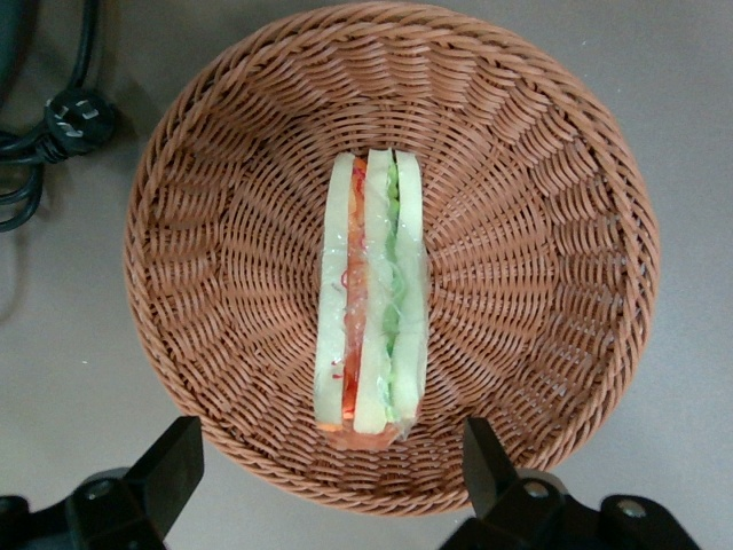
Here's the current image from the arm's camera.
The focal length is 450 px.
Check whether the camera can see a sandwich. (Y/N)
Y

Give a pixel on the basket, and its distance along the optical axis in meters. Answer 'not visible' if you can't see it.
(228, 230), 0.287 m

